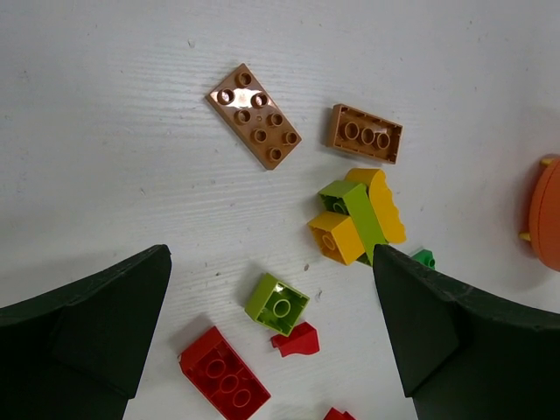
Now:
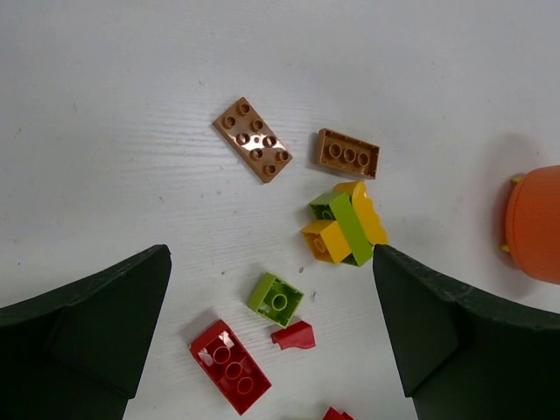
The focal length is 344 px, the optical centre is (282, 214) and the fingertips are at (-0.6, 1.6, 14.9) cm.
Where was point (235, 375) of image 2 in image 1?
[231, 388]
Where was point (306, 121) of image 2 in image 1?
[319, 93]
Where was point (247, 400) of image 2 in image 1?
[243, 413]
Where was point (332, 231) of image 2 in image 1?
[345, 229]
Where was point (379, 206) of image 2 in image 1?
[397, 194]
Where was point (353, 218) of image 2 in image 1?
[370, 212]
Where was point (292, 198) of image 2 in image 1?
[299, 186]
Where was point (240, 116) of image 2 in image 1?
[239, 89]
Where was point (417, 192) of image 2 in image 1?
[440, 177]
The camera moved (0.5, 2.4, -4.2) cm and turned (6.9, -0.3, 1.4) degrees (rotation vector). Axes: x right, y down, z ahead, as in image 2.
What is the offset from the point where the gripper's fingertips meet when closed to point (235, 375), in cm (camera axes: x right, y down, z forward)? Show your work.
Match in image 1: (231, 388)
Lens distortion: small
With the camera's turn undone = (231, 388) rotated by (-6.9, 0.3, -1.4) degrees = (234, 445)
Shift in y = 445 - 375 = 70 px
Pixels from centre = 445 - 214 = 231 px
Depth = (focal length × move down - pixels from centre × move ahead) / shift = (344 × 2.4 - 231 × (-4.2)) / 70 = (825.6 - (-970.2)) / 70 = 1795.8 / 70 = 25.7 cm
Right of the camera = (x - centre x) × depth / focal length = (235 - 282) × 25.7 / 344 = -3.5 cm
Down from the camera = (y - centre y) × depth / focal length = (375 - 214) × 25.7 / 344 = 12.0 cm
From the fingertips = (right, down, depth) - fingertips = (-3.5, 12.0, 25.7) - (-0.6, 1.6, 14.9) = (-2.9, 10.4, 10.8) cm
Between the fingers? no
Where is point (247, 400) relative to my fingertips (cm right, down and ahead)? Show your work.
Match in image 1: (243, 413)
Lens distortion: small
With the camera's turn undone = (243, 413) rotated by (-6.9, 0.3, -1.4) degrees = (247, 474)
Shift in y = 474 - 400 = 74 px
Pixels from centre = 474 - 214 = 260 px
Depth = (focal length × move down - pixels from centre × move ahead) / shift = (344 × 2.4 - 260 × (-4.2)) / 74 = (825.6 - (-1092)) / 74 = 1917.6 / 74 = 25.9 cm
Right of the camera = (x - centre x) × depth / focal length = (247 - 282) × 25.9 / 344 = -2.6 cm
Down from the camera = (y - centre y) × depth / focal length = (400 - 214) × 25.9 / 344 = 14.0 cm
From the fingertips = (right, down, depth) - fingertips = (-2.6, 14.0, 25.9) - (-0.6, 1.6, 14.9) = (-2.0, 12.4, 11.0) cm
Between the fingers? no
